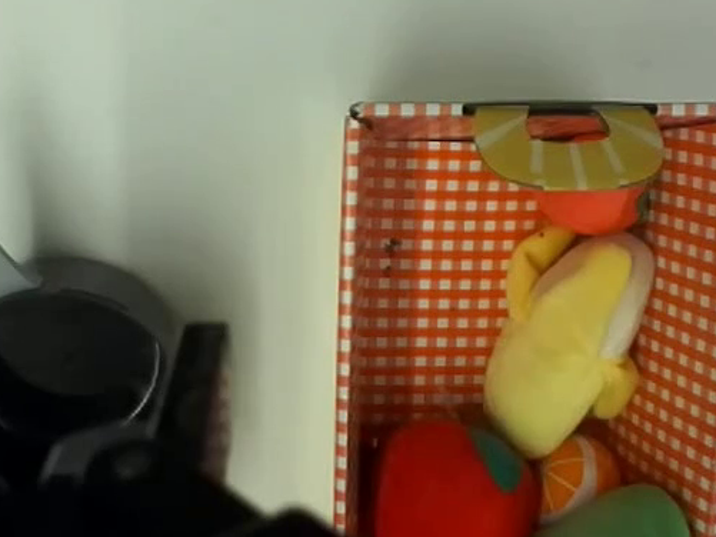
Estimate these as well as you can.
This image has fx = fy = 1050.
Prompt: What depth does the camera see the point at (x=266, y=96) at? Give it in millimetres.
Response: Close to 510 millimetres.

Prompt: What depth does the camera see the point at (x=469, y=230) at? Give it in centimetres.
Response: Maybe 53 centimetres.

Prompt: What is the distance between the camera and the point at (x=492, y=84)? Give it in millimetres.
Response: Its depth is about 528 millimetres.

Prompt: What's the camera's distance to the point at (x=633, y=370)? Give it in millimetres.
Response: I'd estimate 523 millimetres.

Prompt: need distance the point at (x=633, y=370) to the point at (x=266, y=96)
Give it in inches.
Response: Just about 9 inches.

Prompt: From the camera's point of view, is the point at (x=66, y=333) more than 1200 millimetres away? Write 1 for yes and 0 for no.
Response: 0

